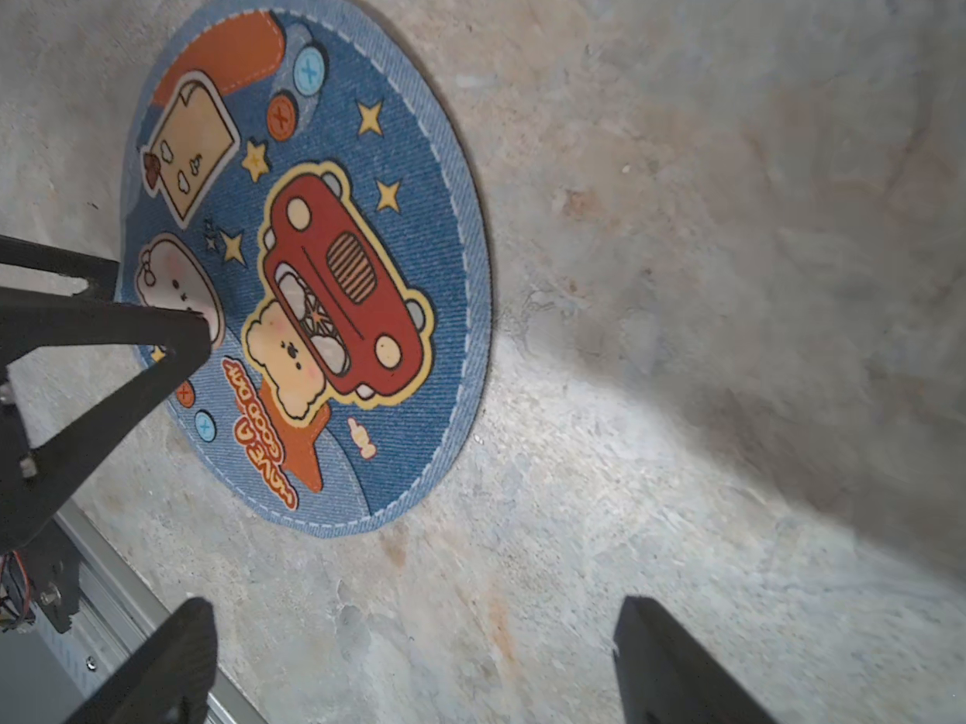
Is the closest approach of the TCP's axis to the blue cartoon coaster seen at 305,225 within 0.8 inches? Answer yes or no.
no

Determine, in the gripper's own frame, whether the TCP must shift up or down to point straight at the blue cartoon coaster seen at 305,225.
up

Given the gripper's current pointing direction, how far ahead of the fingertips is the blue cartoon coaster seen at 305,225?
around 109 millimeters

